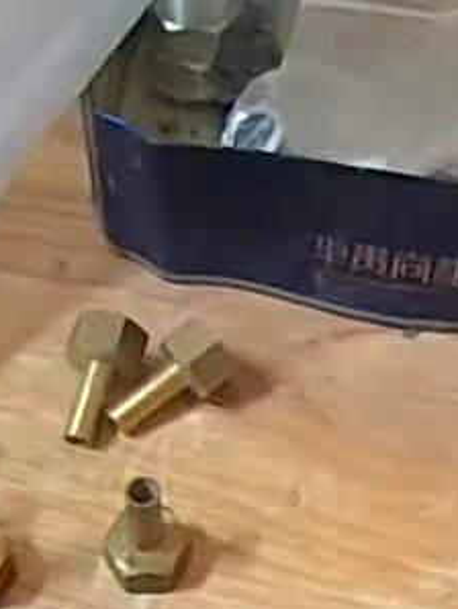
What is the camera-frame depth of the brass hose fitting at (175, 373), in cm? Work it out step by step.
Edges: (115, 430), (218, 339)
Physical size across the view ≈ 4.5 cm
Size in the image = √((218 − 115)² + (430 − 339)²) = 137 px
Focal length ≈ 1150 px
Distance = focal length × physical size / size in the image = 1150 × 4.5 / 137 = 37.8 cm
